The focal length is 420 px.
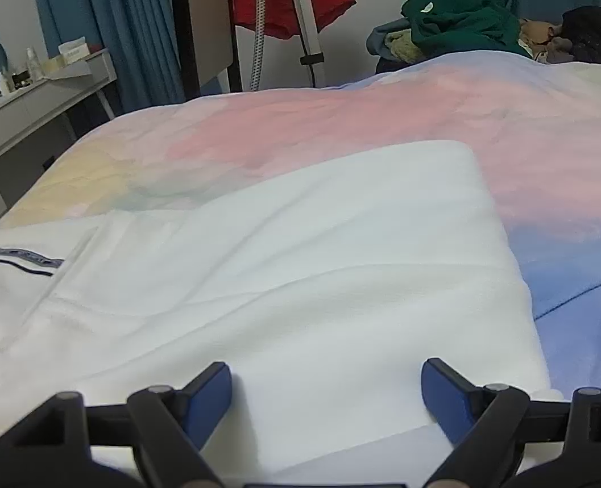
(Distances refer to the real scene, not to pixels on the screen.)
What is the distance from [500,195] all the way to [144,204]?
1.189 ft

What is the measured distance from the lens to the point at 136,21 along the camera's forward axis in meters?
1.733

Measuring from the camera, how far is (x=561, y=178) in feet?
1.130

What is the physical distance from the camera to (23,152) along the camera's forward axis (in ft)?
5.704

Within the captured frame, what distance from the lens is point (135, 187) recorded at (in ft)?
1.601

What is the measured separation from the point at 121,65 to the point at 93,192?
5.611ft

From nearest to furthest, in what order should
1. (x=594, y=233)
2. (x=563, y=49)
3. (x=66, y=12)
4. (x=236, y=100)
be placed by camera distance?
(x=594, y=233) → (x=236, y=100) → (x=563, y=49) → (x=66, y=12)

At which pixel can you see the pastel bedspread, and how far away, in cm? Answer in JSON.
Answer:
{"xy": [575, 156], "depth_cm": 36.7}

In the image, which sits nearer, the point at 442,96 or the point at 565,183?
the point at 565,183

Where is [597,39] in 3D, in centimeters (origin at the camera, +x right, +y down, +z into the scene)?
(94.6, -70.4, 102.2)

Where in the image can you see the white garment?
(273,281)

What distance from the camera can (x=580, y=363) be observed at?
0.621ft

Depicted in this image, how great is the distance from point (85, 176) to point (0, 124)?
106.1 centimetres

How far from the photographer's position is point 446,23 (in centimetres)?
121.8

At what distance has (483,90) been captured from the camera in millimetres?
494

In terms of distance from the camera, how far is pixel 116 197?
1.557 feet

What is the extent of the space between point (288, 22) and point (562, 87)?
1090 mm

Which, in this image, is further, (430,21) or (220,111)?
(430,21)

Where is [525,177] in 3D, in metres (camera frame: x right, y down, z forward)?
(0.210, -0.067, 0.359)
